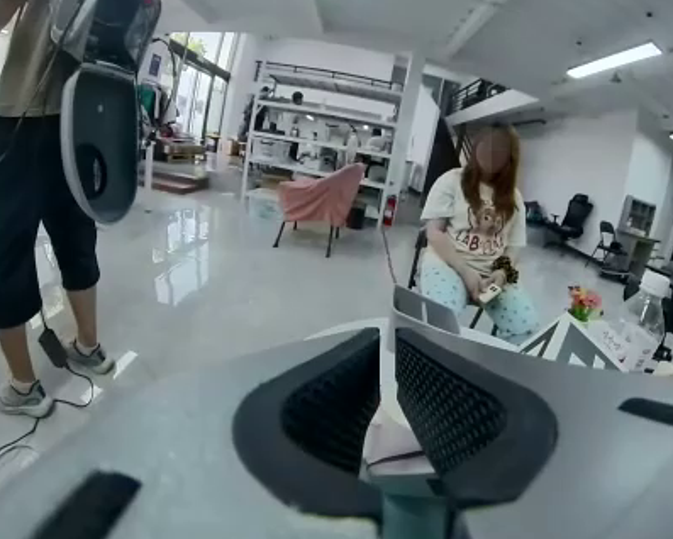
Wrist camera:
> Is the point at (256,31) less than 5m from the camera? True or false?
true
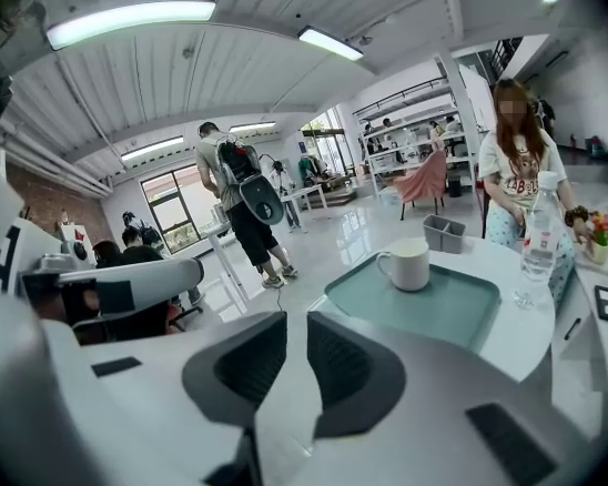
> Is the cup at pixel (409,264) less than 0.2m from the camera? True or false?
false
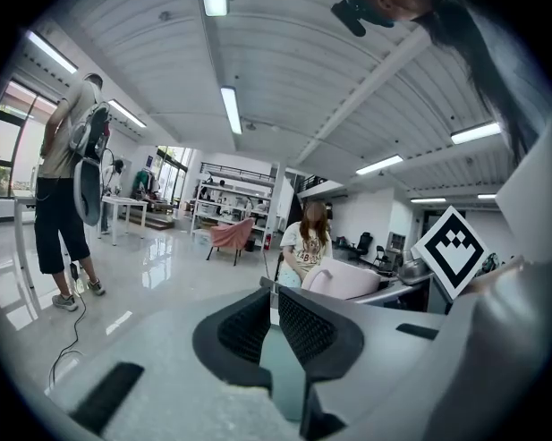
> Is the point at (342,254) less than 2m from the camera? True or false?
false
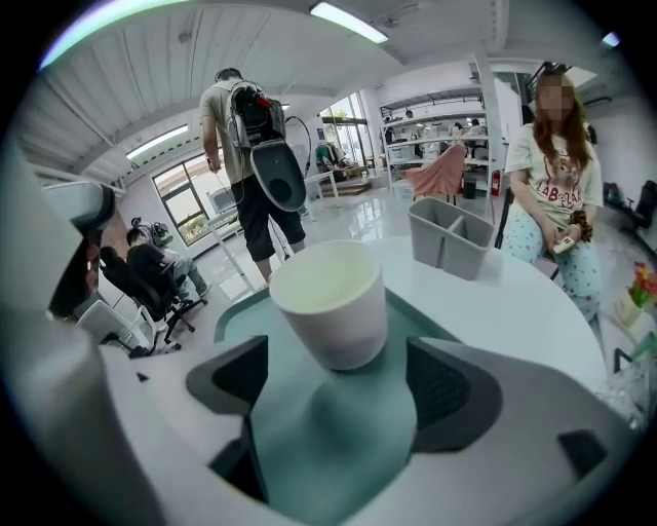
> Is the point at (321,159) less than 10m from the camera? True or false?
true
